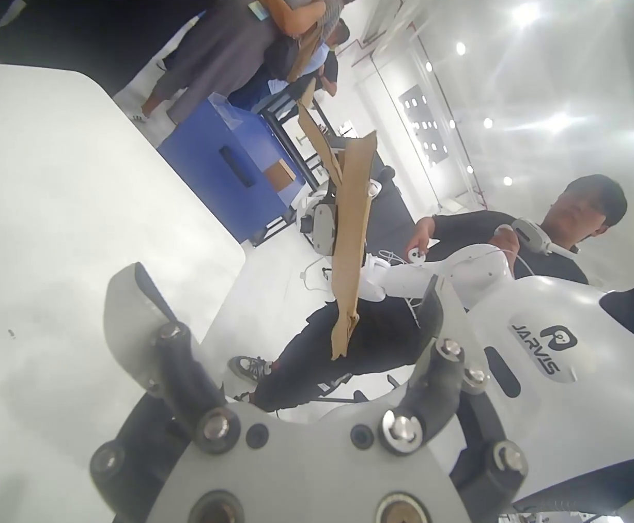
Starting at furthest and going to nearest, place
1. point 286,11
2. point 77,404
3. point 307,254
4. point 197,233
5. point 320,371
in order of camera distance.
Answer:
point 307,254, point 286,11, point 320,371, point 197,233, point 77,404

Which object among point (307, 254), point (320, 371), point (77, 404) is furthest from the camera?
point (307, 254)

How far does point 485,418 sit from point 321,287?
10.180 feet

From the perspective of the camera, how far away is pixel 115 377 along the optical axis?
1.024 feet

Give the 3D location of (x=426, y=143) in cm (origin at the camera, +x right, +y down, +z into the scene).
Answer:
(275.5, -296.1, 620.3)

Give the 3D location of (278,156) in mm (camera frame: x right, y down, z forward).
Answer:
(-175, -483, 1131)

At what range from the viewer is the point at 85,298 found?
1.072 feet

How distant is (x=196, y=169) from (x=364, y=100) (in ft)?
21.767

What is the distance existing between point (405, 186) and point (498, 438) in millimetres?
7139

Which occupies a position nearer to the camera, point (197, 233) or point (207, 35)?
point (197, 233)

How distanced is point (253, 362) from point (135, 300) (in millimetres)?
1542

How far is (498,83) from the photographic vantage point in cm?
431.3

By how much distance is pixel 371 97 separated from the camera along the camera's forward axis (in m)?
6.051

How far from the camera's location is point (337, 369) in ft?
3.399

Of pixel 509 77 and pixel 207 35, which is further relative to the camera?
pixel 509 77

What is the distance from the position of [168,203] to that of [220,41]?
3.988 ft

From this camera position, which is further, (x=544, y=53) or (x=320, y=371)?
(x=544, y=53)

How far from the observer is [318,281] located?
3.176m

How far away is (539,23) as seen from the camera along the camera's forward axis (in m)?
3.158

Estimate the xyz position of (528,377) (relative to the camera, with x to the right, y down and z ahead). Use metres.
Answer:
(0.248, 0.136, 0.276)

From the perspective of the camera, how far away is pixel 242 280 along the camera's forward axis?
1.835 m

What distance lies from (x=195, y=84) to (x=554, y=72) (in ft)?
16.577

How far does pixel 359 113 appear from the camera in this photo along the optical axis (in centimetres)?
615.4
